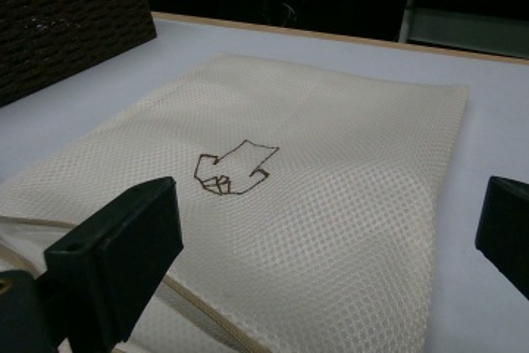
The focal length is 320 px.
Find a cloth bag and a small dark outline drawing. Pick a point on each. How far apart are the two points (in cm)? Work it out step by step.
Cloth bag: pixel (303, 150), depth ≈ 25.4 cm
Small dark outline drawing: pixel (216, 184), depth ≈ 22.6 cm
Gap across the image ≈ 6.7 cm
Depth gap = 25.4 - 22.6 = 2.8 cm
Total distance = √(gap across the image² + depth gap²) = √(6.7² + 2.8²) = 7.3 cm
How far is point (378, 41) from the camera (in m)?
0.446
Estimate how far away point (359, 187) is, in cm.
21.9
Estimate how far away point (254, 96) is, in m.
0.320
